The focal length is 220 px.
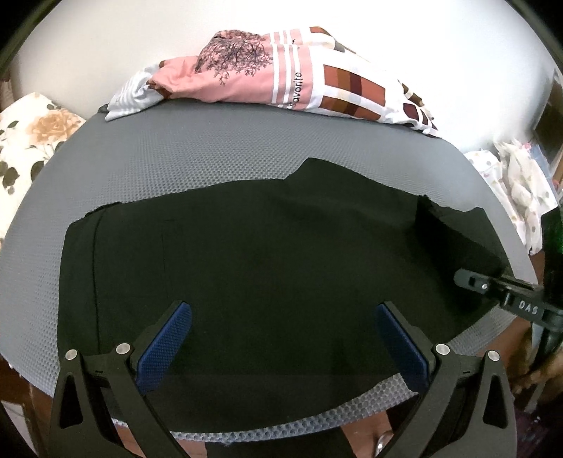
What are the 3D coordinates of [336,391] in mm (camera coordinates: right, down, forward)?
(36, 101, 113)

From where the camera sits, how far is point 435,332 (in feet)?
0.480

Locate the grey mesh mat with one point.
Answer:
(197, 155)

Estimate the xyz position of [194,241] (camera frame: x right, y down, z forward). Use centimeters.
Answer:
(-6.6, 0.2, 15.2)

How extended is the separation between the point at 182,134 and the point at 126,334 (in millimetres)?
293

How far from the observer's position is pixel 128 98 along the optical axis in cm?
29.6

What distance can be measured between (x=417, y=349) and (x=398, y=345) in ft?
0.045

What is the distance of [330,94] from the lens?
33.6 centimetres

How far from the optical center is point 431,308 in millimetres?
159

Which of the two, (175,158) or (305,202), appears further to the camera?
(175,158)

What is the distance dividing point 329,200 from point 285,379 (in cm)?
16.2

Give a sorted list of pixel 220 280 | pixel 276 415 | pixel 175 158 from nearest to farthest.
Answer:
pixel 276 415 < pixel 220 280 < pixel 175 158

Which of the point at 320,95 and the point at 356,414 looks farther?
the point at 320,95

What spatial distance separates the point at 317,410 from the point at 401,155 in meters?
0.419

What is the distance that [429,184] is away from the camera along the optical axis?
0.306m

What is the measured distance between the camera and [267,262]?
159 millimetres

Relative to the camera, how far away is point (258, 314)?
13.7 centimetres

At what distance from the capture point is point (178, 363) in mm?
107

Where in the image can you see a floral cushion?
[31, 141]
